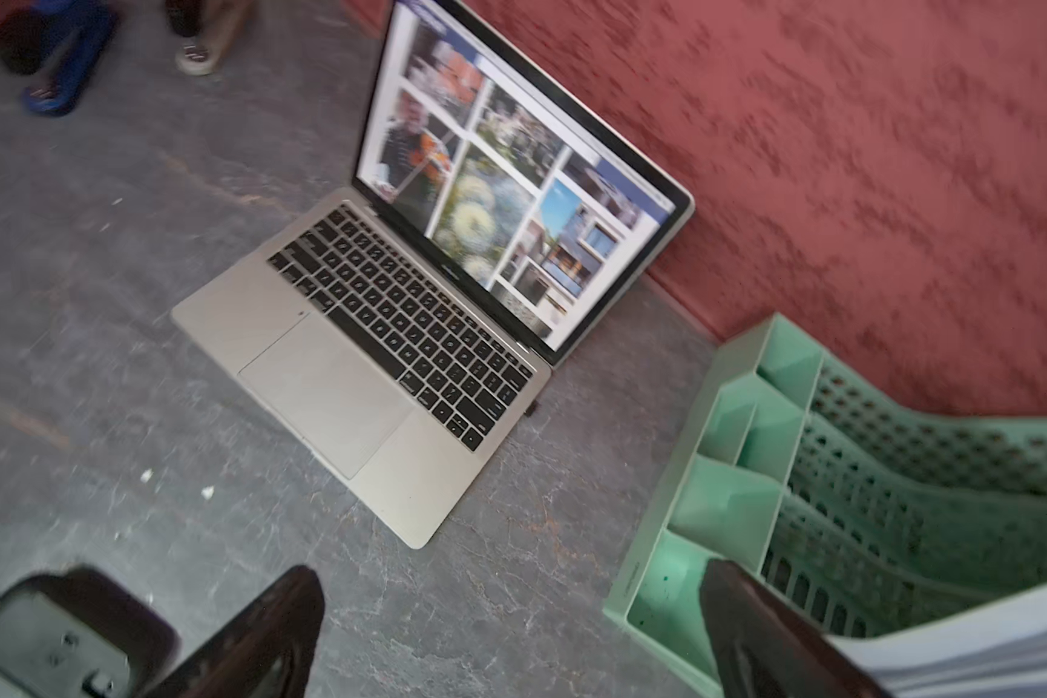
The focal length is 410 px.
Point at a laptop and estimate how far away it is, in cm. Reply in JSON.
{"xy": [395, 324], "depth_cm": 42.3}
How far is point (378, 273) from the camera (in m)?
0.438
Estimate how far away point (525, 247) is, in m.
0.399
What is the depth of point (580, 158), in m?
0.337
